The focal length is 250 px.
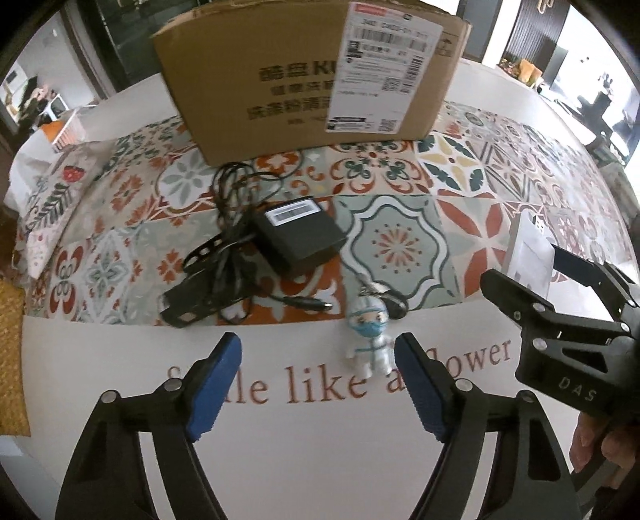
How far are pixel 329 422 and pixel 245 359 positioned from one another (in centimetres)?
7.2

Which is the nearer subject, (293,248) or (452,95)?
(293,248)

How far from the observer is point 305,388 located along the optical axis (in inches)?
5.97

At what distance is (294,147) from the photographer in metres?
0.21

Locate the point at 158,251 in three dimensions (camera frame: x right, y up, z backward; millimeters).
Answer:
(-142, 19, -187)

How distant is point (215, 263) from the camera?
0.14 m

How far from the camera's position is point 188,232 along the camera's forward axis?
0.19m

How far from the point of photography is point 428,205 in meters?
0.20

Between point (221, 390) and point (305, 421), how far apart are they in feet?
0.29

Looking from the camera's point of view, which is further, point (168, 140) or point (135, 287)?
point (168, 140)

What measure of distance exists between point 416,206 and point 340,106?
0.356ft

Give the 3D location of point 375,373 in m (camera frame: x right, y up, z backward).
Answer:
(0.040, -0.069, -0.154)

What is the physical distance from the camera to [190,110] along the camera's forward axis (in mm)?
142

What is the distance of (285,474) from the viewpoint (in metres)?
0.13

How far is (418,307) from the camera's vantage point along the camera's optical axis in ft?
0.55

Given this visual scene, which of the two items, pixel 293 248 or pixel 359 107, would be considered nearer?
pixel 293 248

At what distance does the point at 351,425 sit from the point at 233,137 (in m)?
0.24

